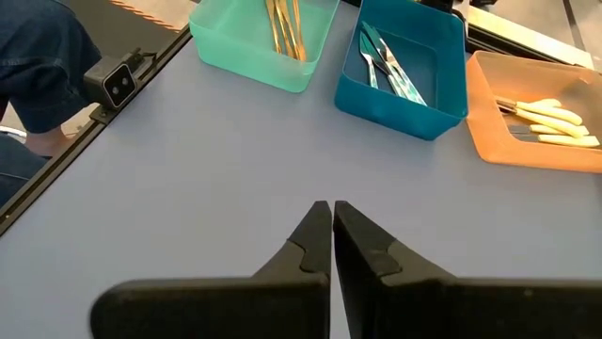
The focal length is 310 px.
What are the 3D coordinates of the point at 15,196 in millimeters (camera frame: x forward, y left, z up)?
(317, 297, -27)

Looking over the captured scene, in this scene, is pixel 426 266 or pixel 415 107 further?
pixel 415 107

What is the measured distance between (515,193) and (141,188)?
512mm

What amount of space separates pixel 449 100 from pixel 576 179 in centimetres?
24.7

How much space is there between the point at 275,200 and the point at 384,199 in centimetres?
14.4

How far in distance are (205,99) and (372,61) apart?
29.6 cm

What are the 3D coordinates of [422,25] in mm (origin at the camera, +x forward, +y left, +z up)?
(571, -229, 270)

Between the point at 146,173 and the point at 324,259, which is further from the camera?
the point at 146,173

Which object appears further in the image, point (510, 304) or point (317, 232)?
point (317, 232)

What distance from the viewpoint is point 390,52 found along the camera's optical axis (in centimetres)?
56.4

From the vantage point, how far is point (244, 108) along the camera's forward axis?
0.43 metres

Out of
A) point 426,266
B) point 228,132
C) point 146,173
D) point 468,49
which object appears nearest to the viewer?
point 426,266

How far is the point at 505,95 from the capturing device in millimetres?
564

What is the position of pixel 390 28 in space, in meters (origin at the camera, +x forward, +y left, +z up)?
(0.586, -0.174, 0.272)

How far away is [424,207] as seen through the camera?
0.41 m

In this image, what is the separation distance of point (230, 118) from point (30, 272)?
0.27 metres

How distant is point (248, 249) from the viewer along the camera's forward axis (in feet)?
1.10

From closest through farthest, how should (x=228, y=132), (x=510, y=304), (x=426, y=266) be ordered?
(x=510, y=304) → (x=426, y=266) → (x=228, y=132)

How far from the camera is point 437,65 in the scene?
1.848 ft

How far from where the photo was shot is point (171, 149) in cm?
38.0

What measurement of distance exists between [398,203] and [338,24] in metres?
0.37

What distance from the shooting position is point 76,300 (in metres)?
0.28

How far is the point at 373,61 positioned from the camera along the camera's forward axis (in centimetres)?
53.6
